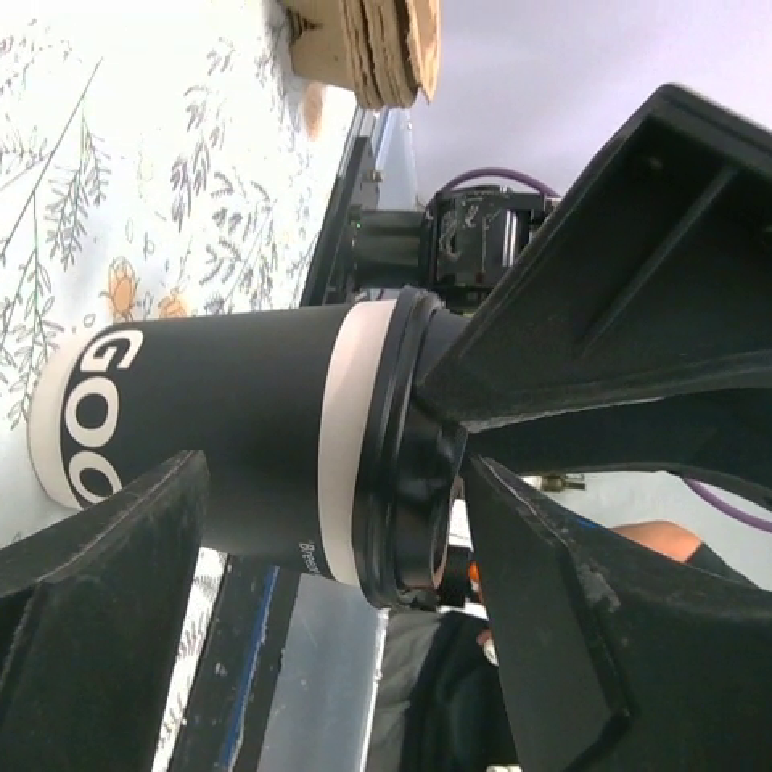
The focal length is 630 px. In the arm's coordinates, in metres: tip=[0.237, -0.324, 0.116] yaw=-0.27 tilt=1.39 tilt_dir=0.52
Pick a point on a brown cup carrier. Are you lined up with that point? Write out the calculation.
Brown cup carrier: at (373, 49)
Going straight down, the gripper lands at: (308, 466)
Gap right in the picture ≈ 0.190 m
Gap up in the picture ≈ 0.176 m
Picture right, in the arm's axes = (cos(yaw), sin(yaw)) = (cos(-0.27), sin(-0.27)) = (0.964, -0.267)
Picture up, in the arm's axes = (-sin(yaw), cos(yaw)) = (0.267, 0.964)
Move = gap right × picture right + gap up × picture up = 0.190 × (0.964, -0.267) + 0.176 × (0.267, 0.964) = (0.230, 0.119) m
Target = tip + move = (0.237, -0.324) + (0.230, 0.119) = (0.467, -0.205) m
Length of the move = √(0.230² + 0.119²) = 0.259 m
Lined up (within 0.02 m)? 0.259 ≥ 0.02, so no
